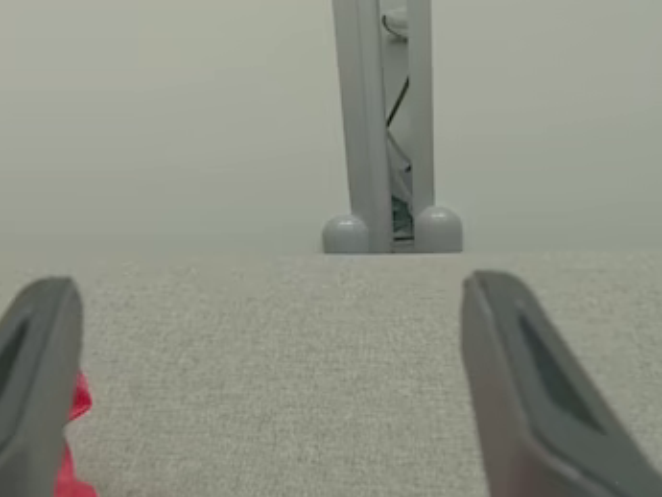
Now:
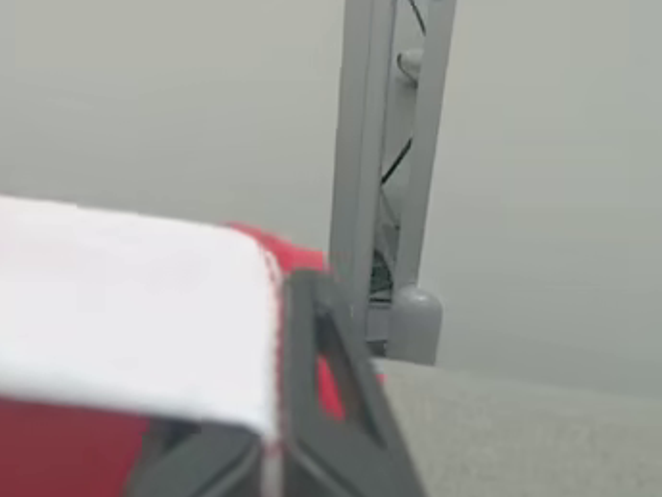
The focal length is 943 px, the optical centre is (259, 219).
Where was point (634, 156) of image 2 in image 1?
[615, 50]
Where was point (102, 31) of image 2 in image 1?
[108, 15]
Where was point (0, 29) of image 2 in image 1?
[14, 29]
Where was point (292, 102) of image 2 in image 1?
[293, 52]
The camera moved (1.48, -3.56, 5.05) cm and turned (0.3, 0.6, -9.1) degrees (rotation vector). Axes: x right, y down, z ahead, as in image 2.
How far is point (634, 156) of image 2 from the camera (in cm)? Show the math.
Match in image 1: (615, 50)
Lens distortion: small
Without the rotation = (615, 50) rotated by (-0.3, -0.6, 9.1) degrees = (625, 113)
Parallax in y = 113 - 156 = -43 px
Pixels from centre = 113 - 219 = -106 px
Depth = (focal length * move down - pixels from centre * move ahead) / parallax = (943 * (-3.56) - (-106) * 5.05) / (-43) = (-3357.08 - (-535.3)) / (-43) = -2821.78 / (-43) = 65.6 cm
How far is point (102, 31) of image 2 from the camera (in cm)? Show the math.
Match in image 1: (108, 15)
Lens distortion: small
Without the rotation = (108, 15) rotated by (-0.3, -0.6, 9.1) degrees = (132, -2)
Parallax in y = -2 - 31 = -33 px
Pixels from centre = -2 - 219 = -221 px
Depth = (focal length * move down - pixels from centre * move ahead) / parallax = (943 * (-3.56) - (-221) * 5.05) / (-33) = (-3357.08 - (-1116.05)) / (-33) = -2241.03 / (-33) = 67.9 cm
